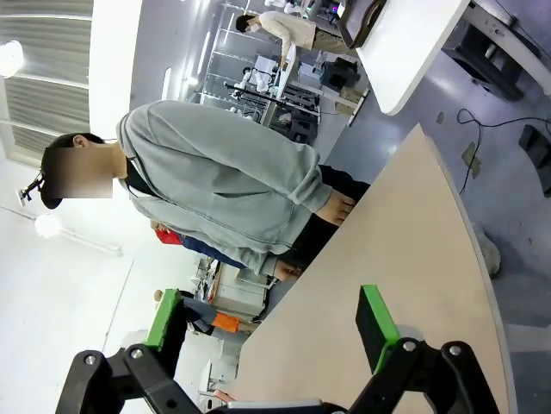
### The surface at [28, 297]: more than 200 cm from the lens or not?
yep

### Quick one: depth of the surface at [40, 281]? Answer in centimetres.
383.4 cm

### For my depth test, please say which of the surface at [448, 327] and the surface at [446, 362] is the farther object.
the surface at [448, 327]

